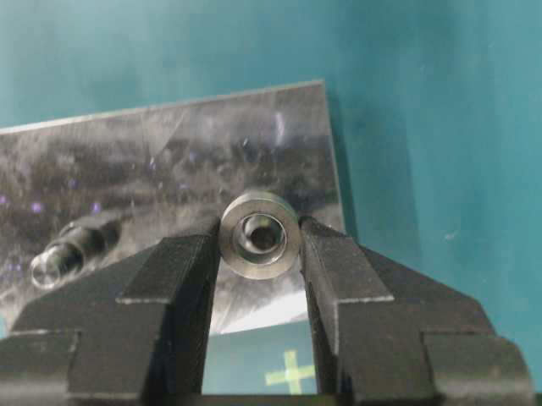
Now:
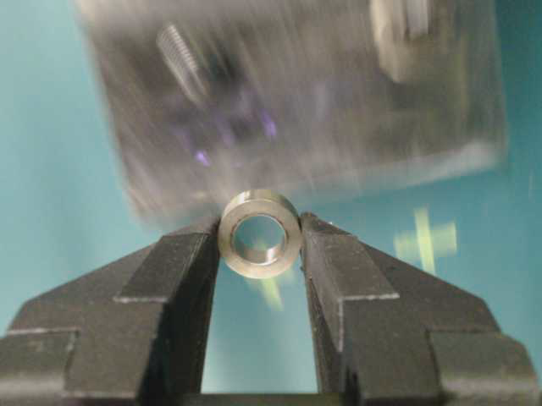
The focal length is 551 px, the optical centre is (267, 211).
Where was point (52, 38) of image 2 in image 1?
out of view
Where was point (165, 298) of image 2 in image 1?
on the gripper
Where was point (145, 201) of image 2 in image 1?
hidden
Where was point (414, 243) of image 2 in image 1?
[281, 367]
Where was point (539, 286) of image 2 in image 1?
out of view
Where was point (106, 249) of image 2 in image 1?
out of view
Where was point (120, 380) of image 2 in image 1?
on the gripper
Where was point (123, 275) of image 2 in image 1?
on the gripper
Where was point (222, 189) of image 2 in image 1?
hidden
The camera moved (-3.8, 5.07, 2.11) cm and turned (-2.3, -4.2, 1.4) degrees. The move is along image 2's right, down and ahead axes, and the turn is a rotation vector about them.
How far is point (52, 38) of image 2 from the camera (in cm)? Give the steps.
In image 1: out of view, so can't triangulate
Depth by eye ≈ 23.2 cm
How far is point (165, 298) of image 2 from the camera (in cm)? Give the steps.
In image 1: it moves with the camera, so can't triangulate
Depth by eye ≈ 8.8 cm
